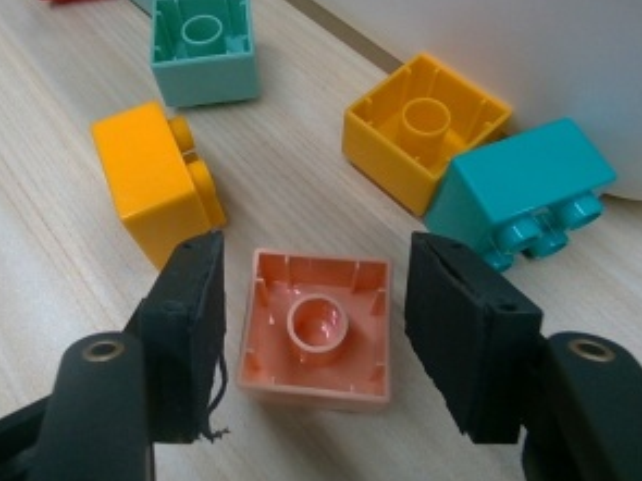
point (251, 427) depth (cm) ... 11
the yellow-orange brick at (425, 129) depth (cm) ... 14
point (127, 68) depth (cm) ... 17
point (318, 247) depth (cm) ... 14
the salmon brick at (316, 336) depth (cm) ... 10
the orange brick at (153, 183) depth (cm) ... 11
